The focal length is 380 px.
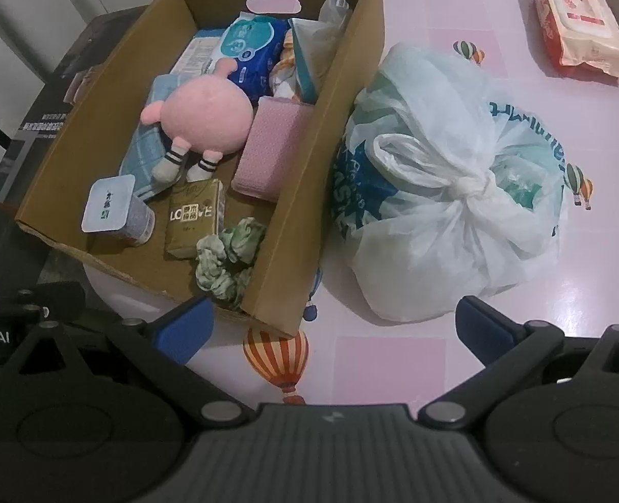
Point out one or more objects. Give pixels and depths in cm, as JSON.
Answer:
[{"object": "knotted plastic bag", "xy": [450, 185], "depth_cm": 24.5}]

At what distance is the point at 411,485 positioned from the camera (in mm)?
44

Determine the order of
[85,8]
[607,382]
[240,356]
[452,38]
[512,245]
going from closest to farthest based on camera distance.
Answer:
[607,382] → [512,245] → [240,356] → [452,38] → [85,8]

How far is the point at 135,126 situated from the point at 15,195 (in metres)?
0.362

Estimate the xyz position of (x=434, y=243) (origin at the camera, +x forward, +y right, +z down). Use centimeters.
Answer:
(25.0, 8.5, -0.5)

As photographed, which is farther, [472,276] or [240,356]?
[240,356]

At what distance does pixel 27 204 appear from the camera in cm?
31.1

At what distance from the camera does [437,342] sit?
29.4cm

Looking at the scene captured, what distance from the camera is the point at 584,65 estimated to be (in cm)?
35.2

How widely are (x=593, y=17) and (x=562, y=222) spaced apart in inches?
12.18

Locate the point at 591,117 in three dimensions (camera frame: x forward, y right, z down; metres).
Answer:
(0.337, 0.331, -0.152)

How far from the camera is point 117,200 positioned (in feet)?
1.156

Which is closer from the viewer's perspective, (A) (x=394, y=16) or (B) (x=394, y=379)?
(B) (x=394, y=379)

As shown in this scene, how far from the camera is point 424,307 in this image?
27.8 centimetres

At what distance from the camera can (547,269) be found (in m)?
0.291

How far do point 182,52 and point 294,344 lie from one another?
0.421 metres

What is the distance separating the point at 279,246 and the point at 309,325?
110 millimetres

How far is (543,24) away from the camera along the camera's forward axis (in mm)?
361
